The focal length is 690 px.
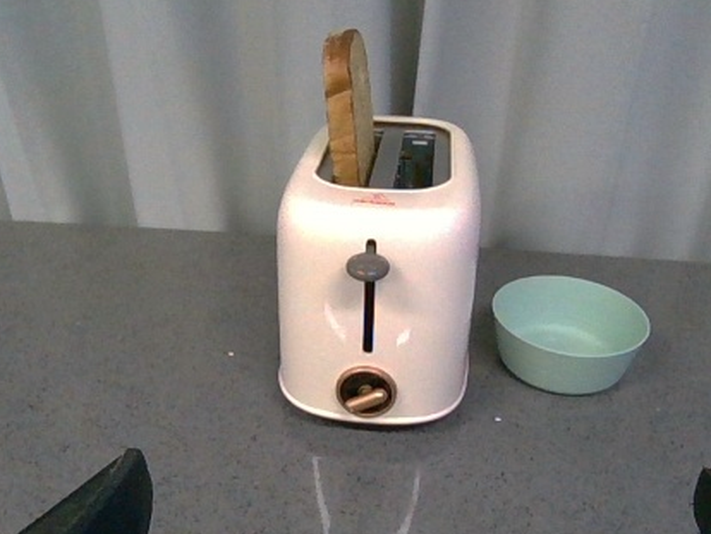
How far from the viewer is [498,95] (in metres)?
0.677

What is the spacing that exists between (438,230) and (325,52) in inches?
5.43

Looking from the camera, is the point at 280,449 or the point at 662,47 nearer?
the point at 280,449

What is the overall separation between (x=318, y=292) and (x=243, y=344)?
17.3cm

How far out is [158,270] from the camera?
690mm

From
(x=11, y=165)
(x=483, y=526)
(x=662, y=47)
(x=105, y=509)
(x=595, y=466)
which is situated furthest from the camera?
(x=11, y=165)

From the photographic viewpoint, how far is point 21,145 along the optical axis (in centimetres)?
72.5

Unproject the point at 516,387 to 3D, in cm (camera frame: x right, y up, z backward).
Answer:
(12.3, -9.2, -51.7)

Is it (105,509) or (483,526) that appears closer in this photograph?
(105,509)

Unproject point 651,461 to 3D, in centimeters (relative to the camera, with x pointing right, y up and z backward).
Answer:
(19.7, -12.9, -44.4)

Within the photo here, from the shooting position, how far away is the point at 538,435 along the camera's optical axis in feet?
1.532

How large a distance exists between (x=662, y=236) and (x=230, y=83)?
47.6cm

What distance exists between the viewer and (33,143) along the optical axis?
0.729 metres

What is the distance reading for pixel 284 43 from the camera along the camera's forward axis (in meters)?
0.658

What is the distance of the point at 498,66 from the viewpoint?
2.178ft

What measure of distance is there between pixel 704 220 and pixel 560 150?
0.586ft

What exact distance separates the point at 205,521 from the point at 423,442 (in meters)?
0.153

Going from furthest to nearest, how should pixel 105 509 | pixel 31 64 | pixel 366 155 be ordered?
1. pixel 31 64
2. pixel 366 155
3. pixel 105 509

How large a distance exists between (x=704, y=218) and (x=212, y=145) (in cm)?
51.9

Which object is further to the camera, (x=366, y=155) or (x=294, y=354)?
(x=366, y=155)

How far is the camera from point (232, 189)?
75.8 centimetres

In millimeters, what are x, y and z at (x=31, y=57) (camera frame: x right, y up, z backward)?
(-321, 206, -698)

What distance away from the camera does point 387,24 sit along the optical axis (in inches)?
25.31
